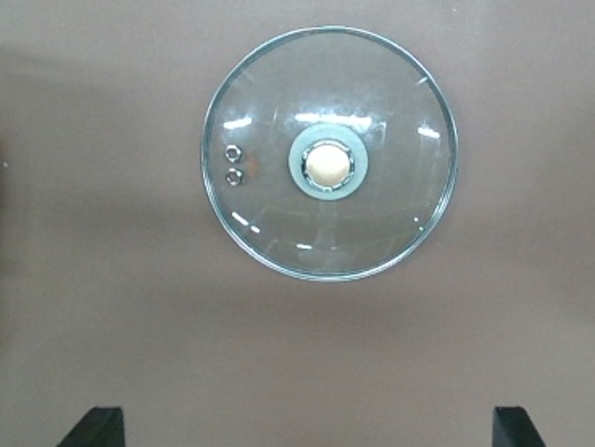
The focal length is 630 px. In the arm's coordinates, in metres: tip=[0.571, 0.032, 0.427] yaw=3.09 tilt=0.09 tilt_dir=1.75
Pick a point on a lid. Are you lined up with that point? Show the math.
Lid: at (329, 141)
Where the gripper would land: (328, 176)
Gap right in the image: about 0.002 m
Gap up in the image: about 0.029 m
Image right, in the arm's axes = (cos(yaw), sin(yaw)) = (cos(3.09), sin(3.09)) = (-0.999, 0.052)
Image up, in the arm's axes = (-sin(yaw), cos(yaw)) = (-0.052, -0.999)
Move = gap right * image right + gap up * image up = 0.002 * (-0.999, 0.052) + 0.029 * (-0.052, -0.999) = (-0.004, -0.029) m
New position = tip + move = (0.571, 0.032) + (-0.004, -0.029) = (0.567, 0.003) m
Length of the move = sqrt((-0.004)^2 + (-0.029)^2) = 0.029 m
Lined up (within 0.02 m)? 0.029 >= 0.02, so no
